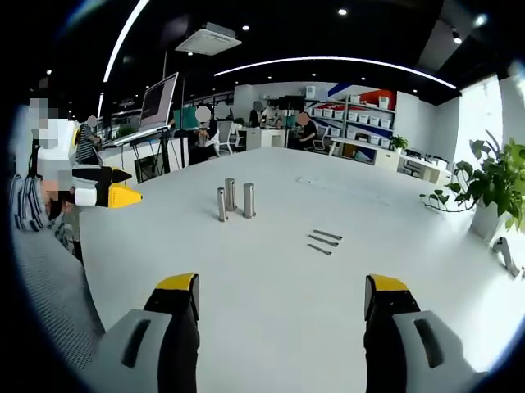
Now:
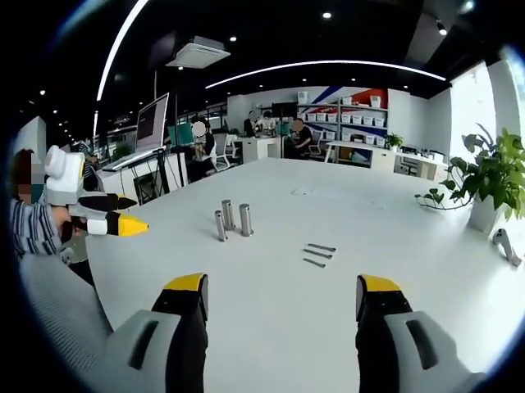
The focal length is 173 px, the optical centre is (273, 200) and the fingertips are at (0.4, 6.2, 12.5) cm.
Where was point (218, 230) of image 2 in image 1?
[219, 209]
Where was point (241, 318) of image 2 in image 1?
[240, 305]
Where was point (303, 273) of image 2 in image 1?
[308, 260]
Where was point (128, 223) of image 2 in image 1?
[119, 192]
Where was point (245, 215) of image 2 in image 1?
[249, 195]
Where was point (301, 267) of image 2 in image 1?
[305, 253]
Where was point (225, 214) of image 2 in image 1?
[227, 193]
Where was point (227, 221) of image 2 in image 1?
[229, 201]
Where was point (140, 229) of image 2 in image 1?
[133, 200]
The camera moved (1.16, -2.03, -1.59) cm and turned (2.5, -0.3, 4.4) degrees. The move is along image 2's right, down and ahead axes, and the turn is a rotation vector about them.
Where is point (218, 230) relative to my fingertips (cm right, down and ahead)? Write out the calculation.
Match in image 1: (219, 209)
Lens distortion: small
With the camera's turn undone = (219, 209) rotated by (-2.5, 0.3, -4.4) degrees = (221, 221)
Shift in y = 221 - 230 = -9 px, too small to triangulate
Depth ~ 32.2 cm
Right of the camera ~ -10.6 cm
Down from the camera ~ 5.9 cm
From the fingertips = (right, down, depth) - fingertips = (-10.6, 5.9, 32.2) - (0.4, 6.2, 12.5) = (-11.0, -0.3, 19.7) cm
Between the fingers? no
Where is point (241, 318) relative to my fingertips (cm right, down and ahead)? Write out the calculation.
Match in image 1: (240, 305)
Lens distortion: too large to triangulate
Depth ~ 17.5 cm
Right of the camera ~ -3.9 cm
Down from the camera ~ 14.6 cm
From the fingertips = (right, down, depth) - fingertips = (-3.9, 14.6, 17.5) - (0.4, 6.2, 12.5) = (-4.3, 8.4, 5.0) cm
Between the fingers? no
